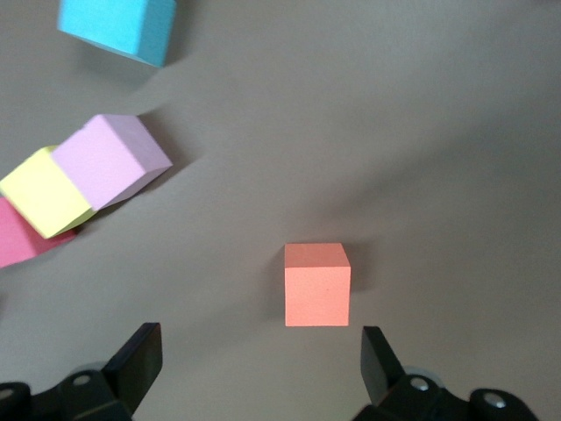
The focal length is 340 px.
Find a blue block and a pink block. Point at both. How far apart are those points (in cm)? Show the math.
Blue block: at (131, 28), depth ≈ 26.1 cm
Pink block: at (316, 267), depth ≈ 30.4 cm
Offset in the image plane ≈ 24.2 cm
Depth offset = 30.4 - 26.1 = 4.3 cm
Distance = sqrt(offset in the image plane^2 + depth offset^2) = sqrt(24.2^2 + 4.3^2) = 24.6 cm
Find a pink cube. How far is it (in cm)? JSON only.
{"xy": [22, 243], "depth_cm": 30.6}
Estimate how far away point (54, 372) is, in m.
0.408
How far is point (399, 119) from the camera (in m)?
0.329
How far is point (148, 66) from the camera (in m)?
0.322
